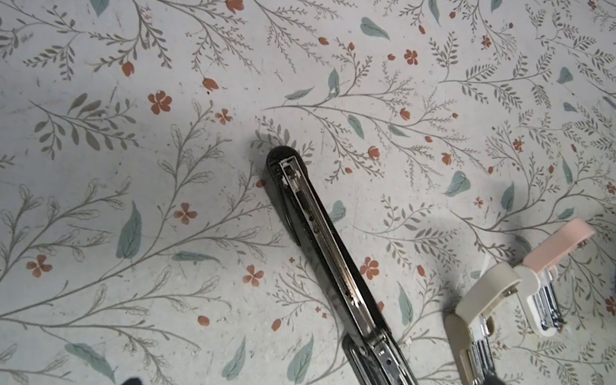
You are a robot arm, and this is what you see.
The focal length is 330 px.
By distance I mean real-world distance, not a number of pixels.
Next, the distance between the point at (231, 160) and the point at (275, 135). Roughly is fine. -> about 41 mm
What's the depth of the point at (231, 160) in this frame? Roughly is fine. -> about 254 mm
Check if the point at (426, 261) is closer to camera than the point at (168, 180). Return a boolean. -> false
Say the depth of the point at (26, 96). Roughly is fine. -> about 222 mm
Distance of the point at (295, 265) from the lens? Roughly is fine. -> about 250 mm
